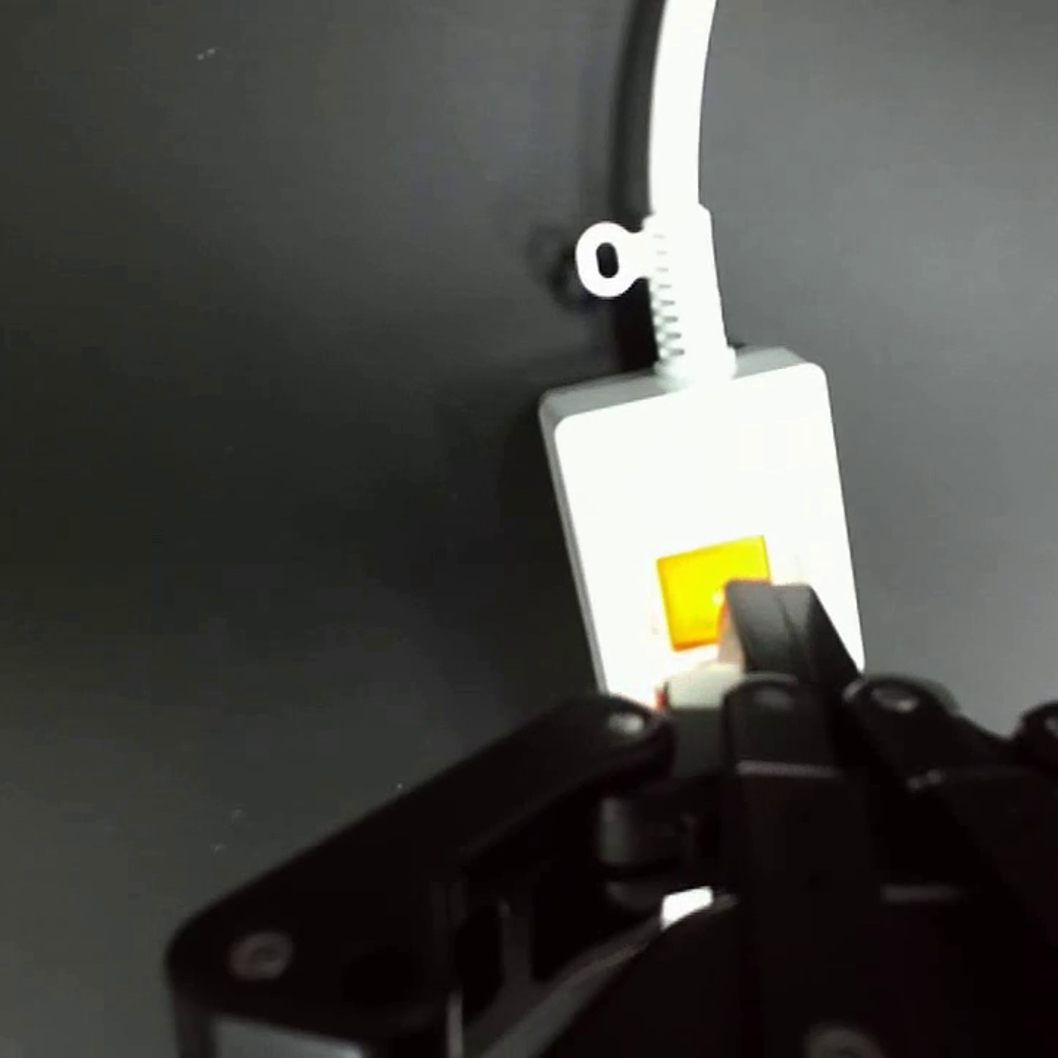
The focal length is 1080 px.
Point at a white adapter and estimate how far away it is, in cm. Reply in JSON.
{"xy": [695, 465], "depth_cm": 19.0}
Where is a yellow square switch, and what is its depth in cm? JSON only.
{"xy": [695, 570], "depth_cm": 19.4}
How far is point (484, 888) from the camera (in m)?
0.098
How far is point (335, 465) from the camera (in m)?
0.217
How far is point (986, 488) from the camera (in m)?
0.236
